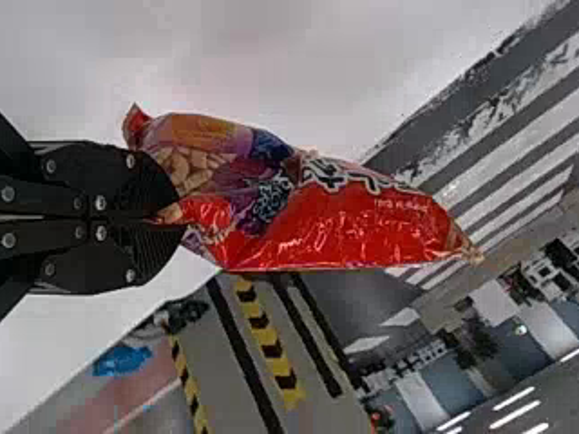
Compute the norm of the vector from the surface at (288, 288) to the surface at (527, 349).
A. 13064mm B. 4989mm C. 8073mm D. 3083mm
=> A. 13064mm
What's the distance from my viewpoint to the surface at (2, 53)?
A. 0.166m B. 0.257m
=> B. 0.257m
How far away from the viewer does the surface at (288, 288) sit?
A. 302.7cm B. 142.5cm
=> A. 302.7cm
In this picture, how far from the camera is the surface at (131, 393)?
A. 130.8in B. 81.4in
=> A. 130.8in
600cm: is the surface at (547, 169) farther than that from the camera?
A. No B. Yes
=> A. No
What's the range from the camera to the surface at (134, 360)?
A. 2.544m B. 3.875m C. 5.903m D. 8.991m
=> A. 2.544m
